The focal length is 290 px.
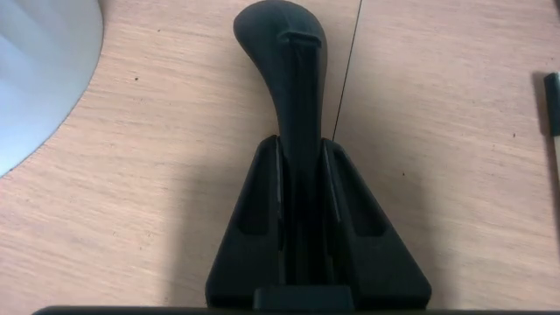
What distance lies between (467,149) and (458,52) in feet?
0.240

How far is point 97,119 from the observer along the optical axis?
0.171 metres

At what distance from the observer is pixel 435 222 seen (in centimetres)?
15.0

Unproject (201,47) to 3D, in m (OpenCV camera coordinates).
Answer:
(-0.053, -0.074, 0.196)

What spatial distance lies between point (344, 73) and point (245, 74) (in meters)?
0.065

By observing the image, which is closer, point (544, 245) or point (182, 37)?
point (544, 245)

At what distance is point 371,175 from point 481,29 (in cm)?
14.2

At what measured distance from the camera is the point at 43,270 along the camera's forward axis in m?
0.142

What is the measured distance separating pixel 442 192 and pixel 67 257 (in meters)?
0.199

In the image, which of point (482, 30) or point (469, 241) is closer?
point (469, 241)

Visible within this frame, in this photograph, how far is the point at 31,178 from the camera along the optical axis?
6.25 inches

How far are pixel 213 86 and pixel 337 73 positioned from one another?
8.1cm

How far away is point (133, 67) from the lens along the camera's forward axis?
187mm

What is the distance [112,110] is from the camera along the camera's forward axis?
0.174 metres

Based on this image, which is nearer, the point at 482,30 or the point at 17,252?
the point at 17,252

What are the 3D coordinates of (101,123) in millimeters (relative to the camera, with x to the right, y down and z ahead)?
(-106, -20, 171)

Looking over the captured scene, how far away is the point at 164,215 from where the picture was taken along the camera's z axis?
0.151 meters

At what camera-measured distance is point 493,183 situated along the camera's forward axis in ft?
0.516

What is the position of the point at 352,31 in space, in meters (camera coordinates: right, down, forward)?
(0.052, -0.088, 0.201)

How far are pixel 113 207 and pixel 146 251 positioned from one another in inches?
1.23

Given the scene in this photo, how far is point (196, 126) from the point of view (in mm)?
172
